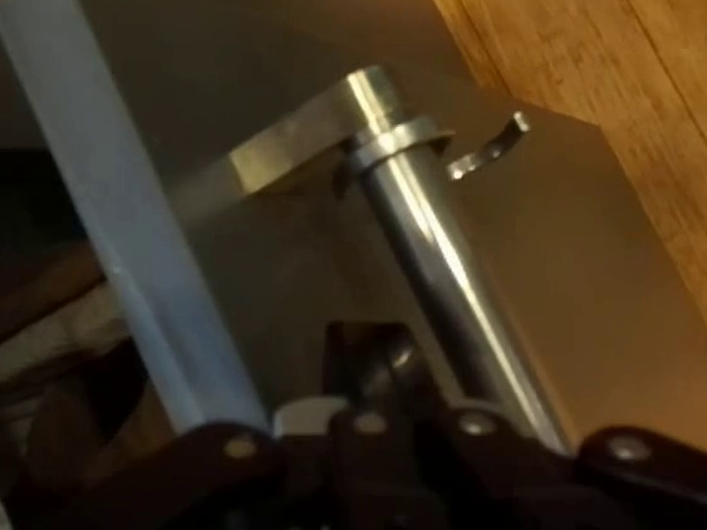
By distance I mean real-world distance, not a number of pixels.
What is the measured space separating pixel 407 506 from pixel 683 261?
93.1 cm

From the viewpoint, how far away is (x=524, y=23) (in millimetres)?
1023

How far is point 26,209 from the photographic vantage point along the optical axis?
295mm

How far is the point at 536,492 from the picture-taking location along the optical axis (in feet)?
0.355

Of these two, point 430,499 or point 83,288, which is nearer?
point 430,499

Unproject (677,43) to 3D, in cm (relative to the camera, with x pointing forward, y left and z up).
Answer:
(97.2, -30.9, 21.6)

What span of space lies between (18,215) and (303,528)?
202 mm

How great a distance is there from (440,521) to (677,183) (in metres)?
0.934

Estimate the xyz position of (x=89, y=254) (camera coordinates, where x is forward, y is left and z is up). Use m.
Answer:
(0.336, 0.099, 0.004)

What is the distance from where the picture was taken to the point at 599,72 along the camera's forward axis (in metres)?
0.999

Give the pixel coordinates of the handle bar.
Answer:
(450, 261)

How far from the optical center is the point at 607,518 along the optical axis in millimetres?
105

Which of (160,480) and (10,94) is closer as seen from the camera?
(160,480)

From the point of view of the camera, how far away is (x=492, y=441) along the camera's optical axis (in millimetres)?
128

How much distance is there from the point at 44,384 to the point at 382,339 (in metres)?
0.298

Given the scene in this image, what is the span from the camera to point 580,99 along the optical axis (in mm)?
1007

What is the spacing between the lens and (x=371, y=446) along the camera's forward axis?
0.124 m

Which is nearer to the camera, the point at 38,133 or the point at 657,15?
the point at 38,133
